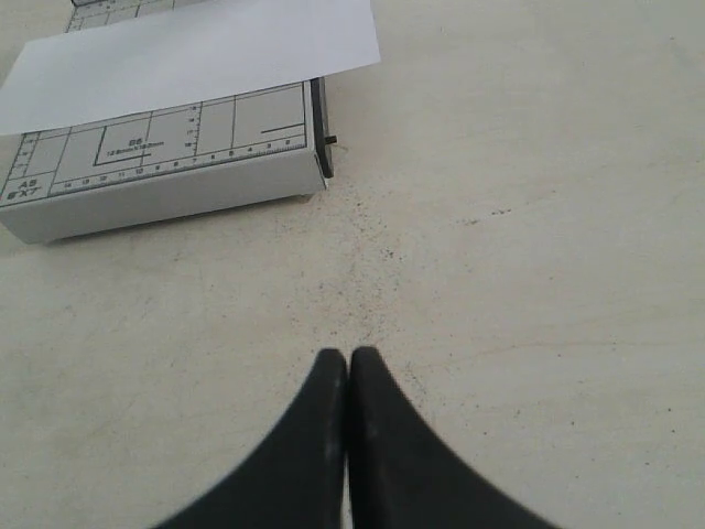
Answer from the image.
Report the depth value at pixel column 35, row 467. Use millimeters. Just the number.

238

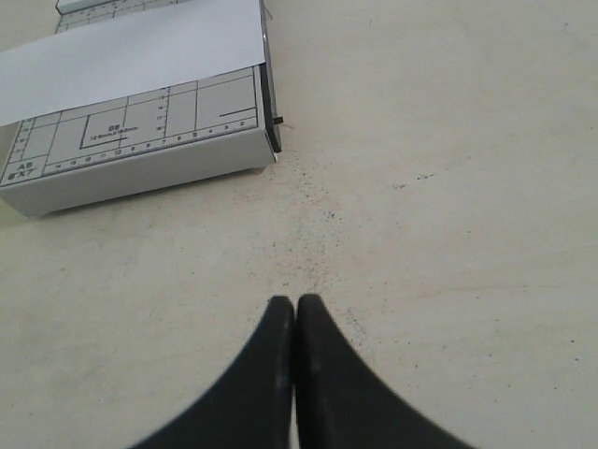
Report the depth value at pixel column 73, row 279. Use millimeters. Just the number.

282

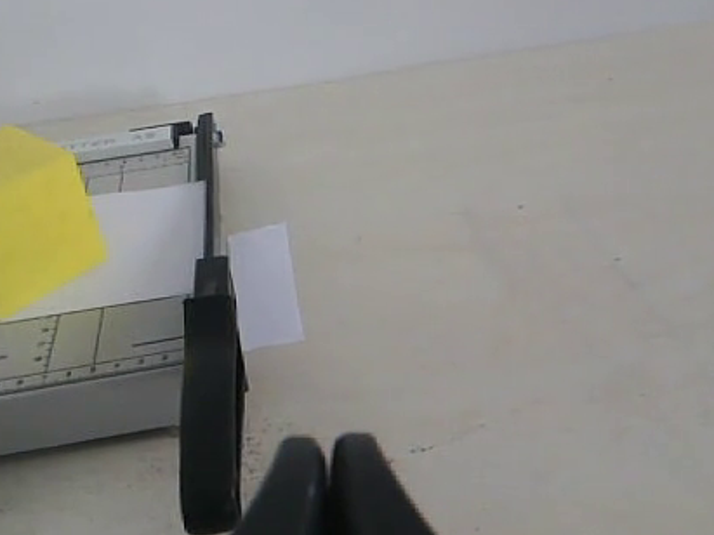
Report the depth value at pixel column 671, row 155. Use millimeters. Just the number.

520

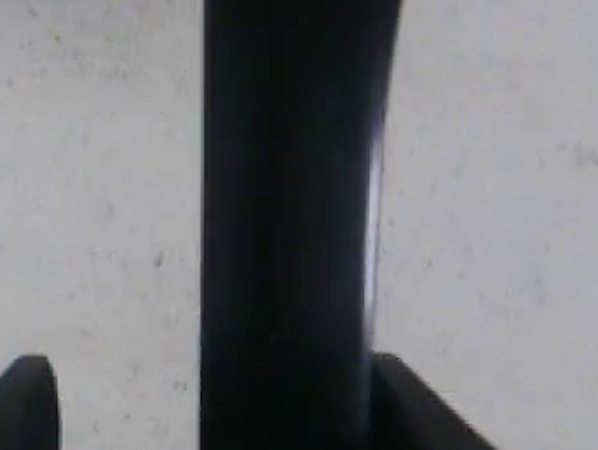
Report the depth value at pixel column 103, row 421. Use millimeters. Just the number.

169

